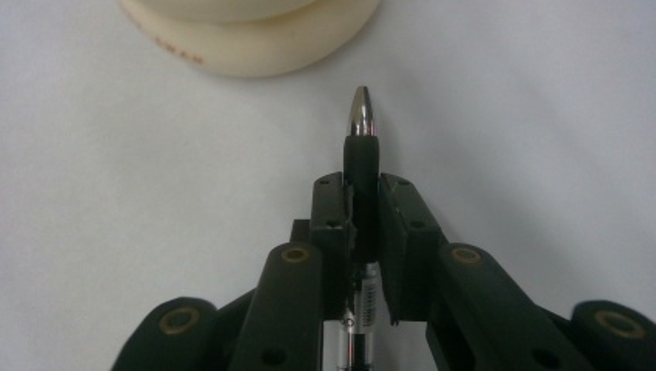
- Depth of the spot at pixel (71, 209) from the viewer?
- The depth is 0.124m.
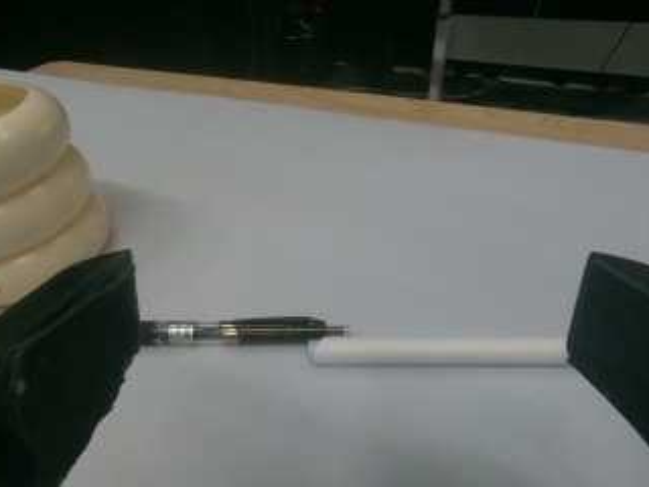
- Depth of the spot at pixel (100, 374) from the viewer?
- The depth is 0.072m.
